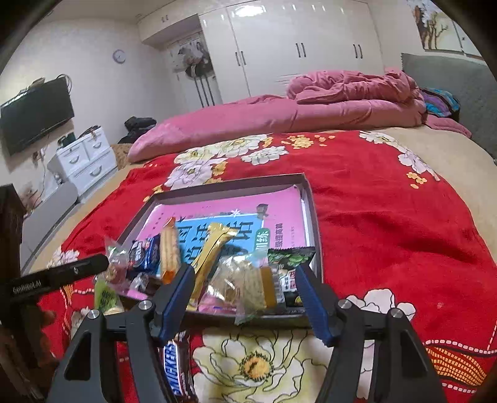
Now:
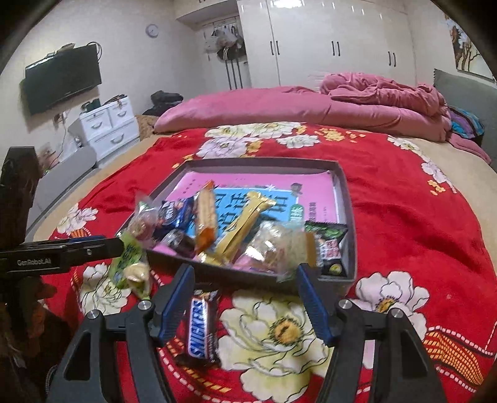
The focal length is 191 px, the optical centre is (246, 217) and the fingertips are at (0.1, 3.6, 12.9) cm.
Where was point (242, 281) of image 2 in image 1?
[208, 319]
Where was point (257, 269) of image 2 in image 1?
[220, 308]
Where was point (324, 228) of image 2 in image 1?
[288, 255]
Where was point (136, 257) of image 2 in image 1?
[113, 301]
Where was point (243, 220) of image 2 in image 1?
[203, 257]
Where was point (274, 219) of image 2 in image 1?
[239, 249]
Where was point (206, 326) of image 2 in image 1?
[178, 366]
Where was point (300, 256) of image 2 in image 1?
[256, 295]
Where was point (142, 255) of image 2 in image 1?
[117, 299]
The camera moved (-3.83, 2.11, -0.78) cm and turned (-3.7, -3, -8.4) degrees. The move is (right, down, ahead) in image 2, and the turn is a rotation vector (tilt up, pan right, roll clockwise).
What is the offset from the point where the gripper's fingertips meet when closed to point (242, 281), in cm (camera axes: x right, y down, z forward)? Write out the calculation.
Match in image 1: (208, 319)
Lens distortion: too large to triangulate
Depth ~ 17.9 cm
Right of the camera ~ -0.4 cm
Down from the camera ~ 6.3 cm
Offset = (right, down, depth) - fingertips = (-0.4, 6.3, 17.9) - (0.1, 3.6, 12.9) = (-0.5, 2.7, 5.0) cm
Between the fingers? no
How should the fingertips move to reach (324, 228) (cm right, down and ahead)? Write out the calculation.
Match in image 1: (288, 255)
Lens distortion: too large to triangulate
Depth ~ 19.6 cm
Right of the camera ~ 8.5 cm
Down from the camera ~ 1.2 cm
Offset = (right, down, depth) - fingertips = (8.5, 1.2, 19.6) - (0.1, 3.6, 12.9) = (8.4, -2.4, 6.7) cm
Between the fingers? no
